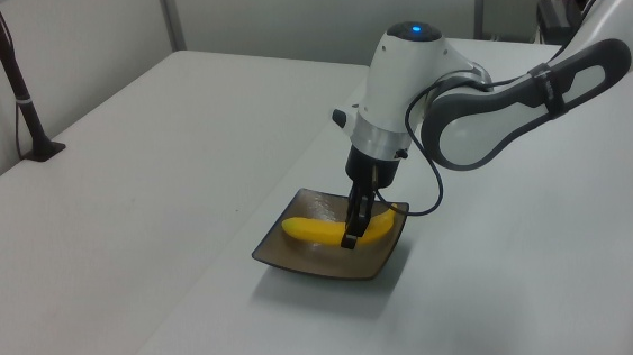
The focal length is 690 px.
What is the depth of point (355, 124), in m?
0.957
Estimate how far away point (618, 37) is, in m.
0.801
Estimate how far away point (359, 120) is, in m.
0.946
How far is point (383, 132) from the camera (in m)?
0.929
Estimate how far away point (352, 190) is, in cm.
102.2
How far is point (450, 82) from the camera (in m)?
0.882
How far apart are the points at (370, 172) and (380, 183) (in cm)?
2.6
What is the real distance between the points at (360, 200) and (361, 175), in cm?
4.1
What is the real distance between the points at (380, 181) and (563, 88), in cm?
29.4
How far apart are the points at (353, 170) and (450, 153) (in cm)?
18.9
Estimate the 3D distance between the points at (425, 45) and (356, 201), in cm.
25.5
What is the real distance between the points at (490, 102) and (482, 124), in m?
0.027
